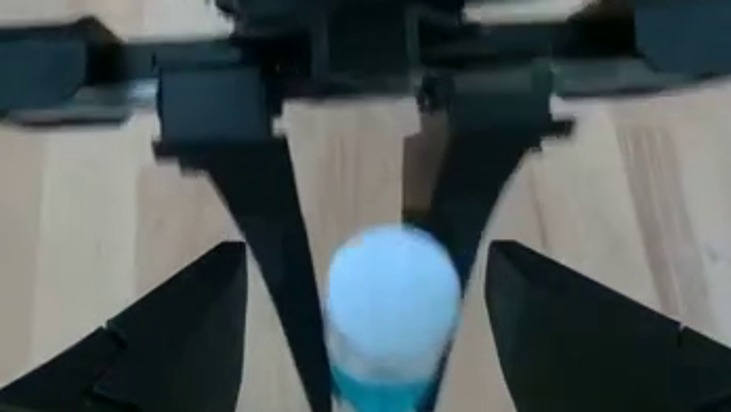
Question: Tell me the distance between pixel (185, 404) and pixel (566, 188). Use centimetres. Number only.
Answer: 28.6

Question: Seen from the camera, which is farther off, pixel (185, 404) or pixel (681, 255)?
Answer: pixel (681, 255)

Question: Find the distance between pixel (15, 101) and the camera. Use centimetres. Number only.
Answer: 13.4

